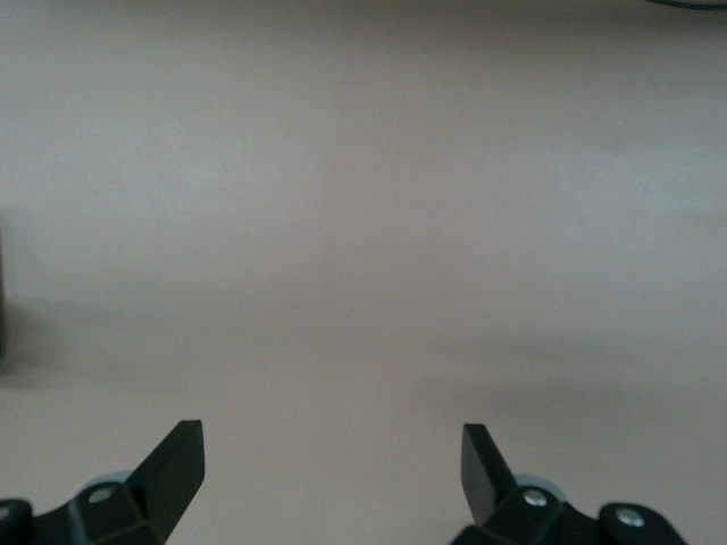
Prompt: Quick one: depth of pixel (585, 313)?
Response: 56.0 cm

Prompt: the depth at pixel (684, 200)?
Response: 54.6 cm

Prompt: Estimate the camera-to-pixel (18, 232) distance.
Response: 55.4 cm

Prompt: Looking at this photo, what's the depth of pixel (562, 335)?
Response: 56.2 cm

